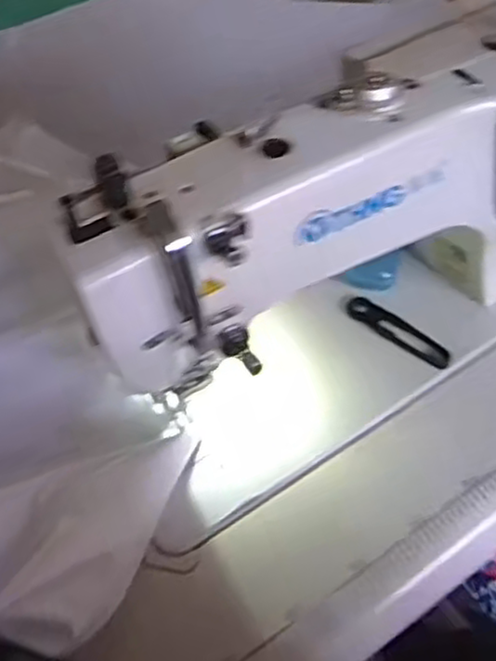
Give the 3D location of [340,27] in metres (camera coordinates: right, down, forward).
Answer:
(0.312, -1.024, 2.260)

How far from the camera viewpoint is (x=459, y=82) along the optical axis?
0.48 metres

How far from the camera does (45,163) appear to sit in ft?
6.18

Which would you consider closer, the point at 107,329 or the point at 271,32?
the point at 107,329

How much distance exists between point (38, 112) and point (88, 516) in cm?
215.3

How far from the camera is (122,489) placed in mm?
503

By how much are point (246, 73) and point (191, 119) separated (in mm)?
271

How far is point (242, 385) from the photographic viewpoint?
0.62 m

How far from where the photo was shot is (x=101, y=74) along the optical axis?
2.52 meters

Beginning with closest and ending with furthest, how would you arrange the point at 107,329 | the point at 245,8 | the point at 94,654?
the point at 107,329 → the point at 94,654 → the point at 245,8

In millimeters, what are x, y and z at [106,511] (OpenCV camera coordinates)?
(-90, 111, 488)

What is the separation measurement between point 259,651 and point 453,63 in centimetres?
41.9

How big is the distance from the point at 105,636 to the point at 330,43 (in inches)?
86.22

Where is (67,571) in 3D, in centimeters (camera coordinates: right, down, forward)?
(-10.6, 13.7, 46.0)

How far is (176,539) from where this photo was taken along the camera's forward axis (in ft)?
1.77

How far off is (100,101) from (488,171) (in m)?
2.15

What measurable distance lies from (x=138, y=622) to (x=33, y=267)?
1.111 feet

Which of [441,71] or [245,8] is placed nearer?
[441,71]

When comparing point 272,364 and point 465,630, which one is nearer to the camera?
point 272,364

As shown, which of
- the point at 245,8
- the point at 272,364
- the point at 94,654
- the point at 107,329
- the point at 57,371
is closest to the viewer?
the point at 107,329

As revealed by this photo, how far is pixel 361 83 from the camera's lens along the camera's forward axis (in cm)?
46.5

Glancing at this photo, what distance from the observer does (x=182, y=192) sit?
43.3 cm

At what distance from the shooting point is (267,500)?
0.56 meters
